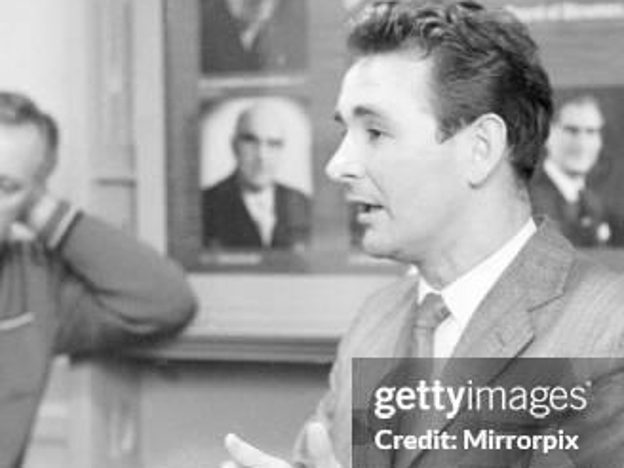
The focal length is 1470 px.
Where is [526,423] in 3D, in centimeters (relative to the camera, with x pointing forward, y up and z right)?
(130, -17, 19)

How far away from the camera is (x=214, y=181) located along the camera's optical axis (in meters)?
2.49

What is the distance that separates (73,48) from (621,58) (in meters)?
0.88

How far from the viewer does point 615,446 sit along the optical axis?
1272mm

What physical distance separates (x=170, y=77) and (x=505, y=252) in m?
1.19

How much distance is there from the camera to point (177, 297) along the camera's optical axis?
239cm

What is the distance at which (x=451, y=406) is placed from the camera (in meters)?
1.35

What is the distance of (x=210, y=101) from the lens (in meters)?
2.48

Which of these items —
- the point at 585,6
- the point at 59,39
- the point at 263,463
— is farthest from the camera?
the point at 59,39

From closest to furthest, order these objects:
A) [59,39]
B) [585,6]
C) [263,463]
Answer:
[263,463], [585,6], [59,39]

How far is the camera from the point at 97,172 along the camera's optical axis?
96.7 inches

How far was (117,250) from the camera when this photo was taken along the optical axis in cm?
234

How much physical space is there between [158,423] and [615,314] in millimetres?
1392

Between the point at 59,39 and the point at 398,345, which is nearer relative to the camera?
the point at 398,345

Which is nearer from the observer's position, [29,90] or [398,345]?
[398,345]

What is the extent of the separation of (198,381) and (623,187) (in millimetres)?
805

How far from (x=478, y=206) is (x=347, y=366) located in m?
0.25

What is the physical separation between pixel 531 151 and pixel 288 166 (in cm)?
103

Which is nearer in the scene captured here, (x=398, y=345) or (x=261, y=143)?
(x=398, y=345)

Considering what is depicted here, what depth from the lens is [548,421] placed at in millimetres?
1289

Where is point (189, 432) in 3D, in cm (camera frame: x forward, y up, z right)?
(254, -35, -21)

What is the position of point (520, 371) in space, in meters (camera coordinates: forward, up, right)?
(1.34, -0.13, 0.19)

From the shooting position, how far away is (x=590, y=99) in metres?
2.20
